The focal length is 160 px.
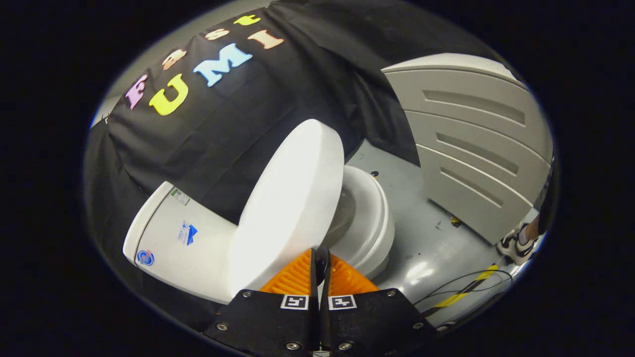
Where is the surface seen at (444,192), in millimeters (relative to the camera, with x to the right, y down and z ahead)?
(399, 44, 404)

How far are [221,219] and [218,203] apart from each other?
24.83 inches

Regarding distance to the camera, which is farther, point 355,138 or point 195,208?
point 355,138

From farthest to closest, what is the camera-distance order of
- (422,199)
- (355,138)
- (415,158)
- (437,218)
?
(355,138) > (415,158) > (422,199) > (437,218)

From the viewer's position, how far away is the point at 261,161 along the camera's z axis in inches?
39.70

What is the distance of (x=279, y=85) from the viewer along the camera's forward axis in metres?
0.850

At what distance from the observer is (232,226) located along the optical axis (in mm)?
479

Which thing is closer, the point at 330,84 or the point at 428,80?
the point at 428,80

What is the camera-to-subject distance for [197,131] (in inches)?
29.01

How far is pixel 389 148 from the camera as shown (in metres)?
1.028

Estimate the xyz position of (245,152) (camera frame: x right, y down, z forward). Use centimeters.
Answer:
(-49.8, -20.8, 94.0)

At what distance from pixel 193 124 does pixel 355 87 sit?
1.107 meters

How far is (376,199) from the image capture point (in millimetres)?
286

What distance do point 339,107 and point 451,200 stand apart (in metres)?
1.033

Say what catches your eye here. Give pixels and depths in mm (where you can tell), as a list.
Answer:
- grey cabinet (471,153)
- bowl (369,218): 270 mm
- floor (426,243): 487 mm
- tank (173,238)
- toilet lid (290,198)

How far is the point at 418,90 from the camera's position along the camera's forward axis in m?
0.222

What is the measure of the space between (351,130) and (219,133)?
3.226 feet

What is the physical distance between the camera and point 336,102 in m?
1.056
